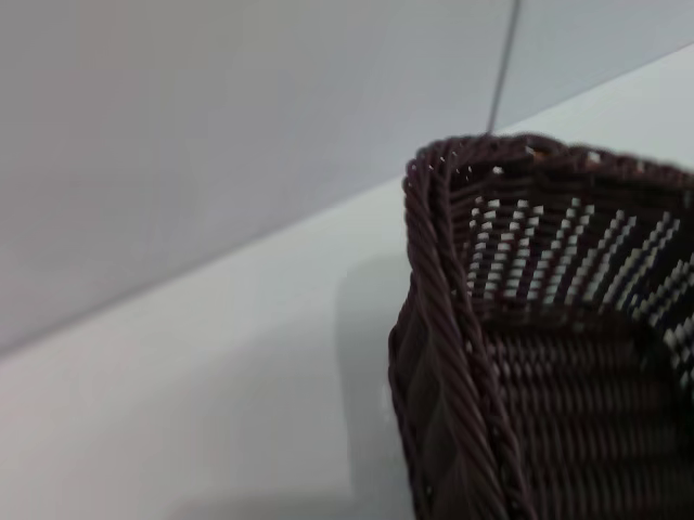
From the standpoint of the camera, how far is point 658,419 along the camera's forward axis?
42.6 cm

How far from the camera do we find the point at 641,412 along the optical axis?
427mm

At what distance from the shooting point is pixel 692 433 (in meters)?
0.419

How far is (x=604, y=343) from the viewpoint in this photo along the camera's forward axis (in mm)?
453

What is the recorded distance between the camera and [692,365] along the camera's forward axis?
0.427 metres
